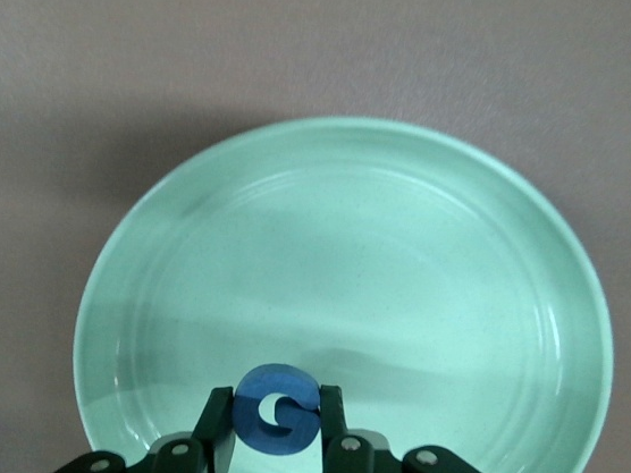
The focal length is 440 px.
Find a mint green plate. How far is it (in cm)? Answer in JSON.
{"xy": [368, 254], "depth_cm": 17.2}
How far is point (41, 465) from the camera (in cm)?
20.3
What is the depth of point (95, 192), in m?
0.172
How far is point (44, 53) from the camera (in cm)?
16.1
